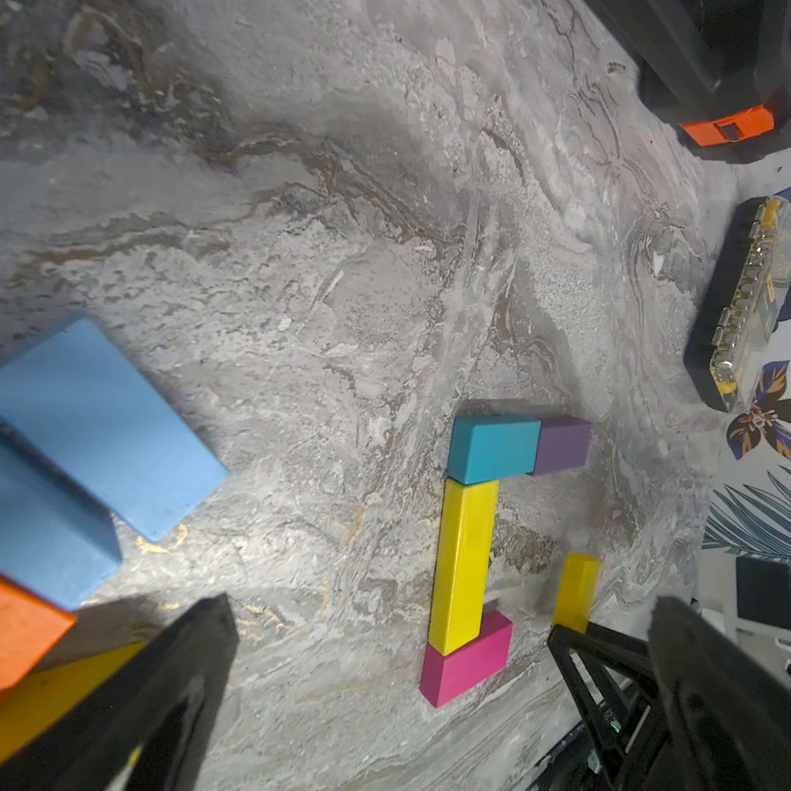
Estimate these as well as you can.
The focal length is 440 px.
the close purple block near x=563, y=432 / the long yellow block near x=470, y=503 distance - 3 in
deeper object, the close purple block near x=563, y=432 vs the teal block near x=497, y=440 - The close purple block
